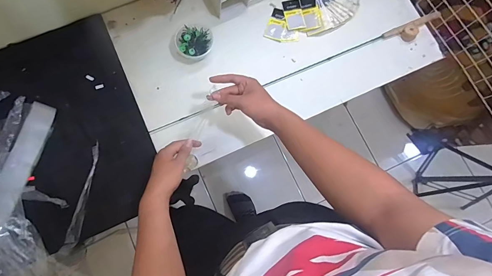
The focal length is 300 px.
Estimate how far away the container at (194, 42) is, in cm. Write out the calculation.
Edges: (174, 42), (213, 42)
True size ≈ 10.1 cm
Size in pixels = 213 - 174 = 39 px
Distance from the camera = focal length * true size / size in pixels = 300 * 10.1 / 39 = 77.7 cm
